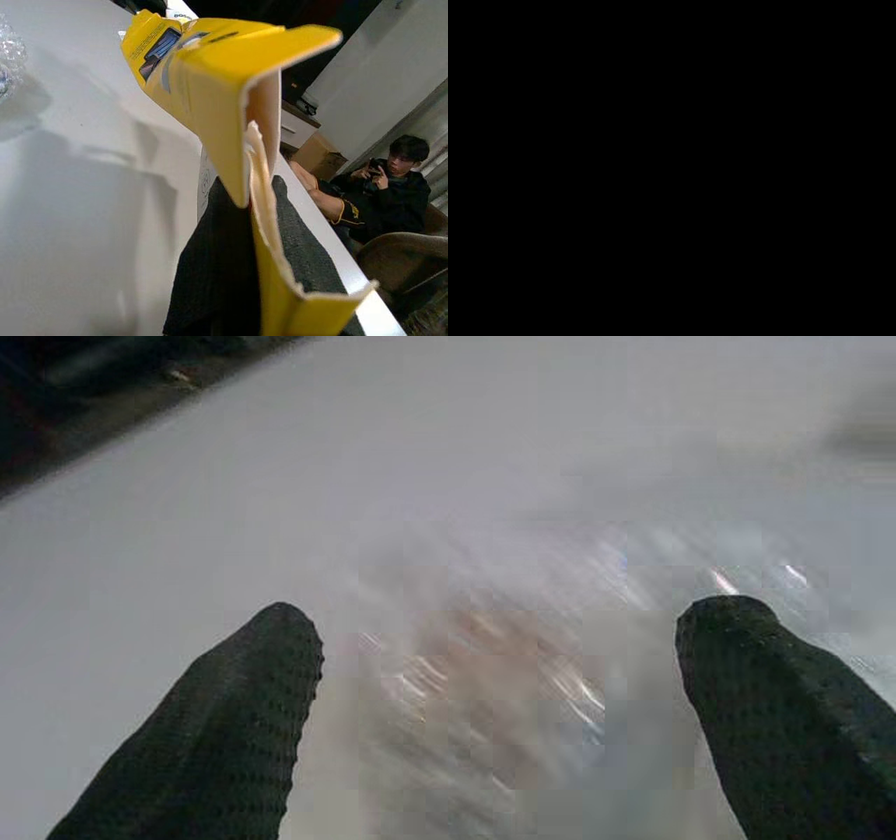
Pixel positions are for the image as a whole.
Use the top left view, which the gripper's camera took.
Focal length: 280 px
**Question:** Say whether pixel 93,89 is located less than 20 centimeters from the camera that shot this.
**Answer:** nope

**Question:** Could you estimate how far the yellow carton at 231,84 is from the camera? Tell me briefly.
**Answer:** 6.8 centimeters, roughly.

**Question:** What's the depth to pixel 156,64? Tell me briefly.
**Answer:** Approximately 15.6 centimeters.

**Question:** the depth at pixel 137,142? Tell me briefly.
**Answer:** About 28.5 centimeters.

**Question:** For pixel 432,266 and pixel 239,70, which is farther from the camera? Answer in a sentence.
**Answer:** I'd go with pixel 432,266.

